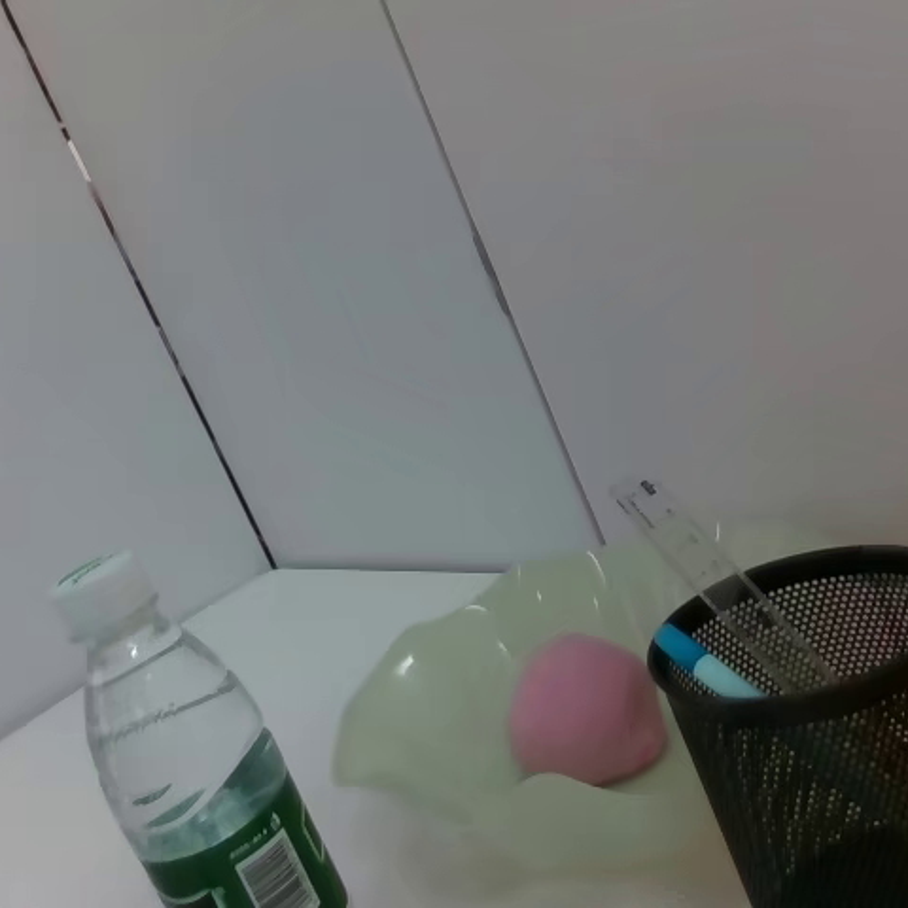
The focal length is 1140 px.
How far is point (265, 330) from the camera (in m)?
0.84
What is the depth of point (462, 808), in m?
0.47
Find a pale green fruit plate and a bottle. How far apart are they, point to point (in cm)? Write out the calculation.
Pale green fruit plate: at (424, 738), depth ~ 50.5 cm
Bottle: at (201, 793), depth ~ 37.9 cm
Gap in the image plane ~ 8.4 cm
Depth gap = 50.5 - 37.9 = 12.6 cm
Straight-line distance = sqrt(gap in the image plane**2 + depth gap**2) = sqrt(8.4**2 + 12.6**2) = 15.1 cm
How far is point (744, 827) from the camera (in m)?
0.31
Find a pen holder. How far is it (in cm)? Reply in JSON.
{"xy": [818, 776], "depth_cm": 29.1}
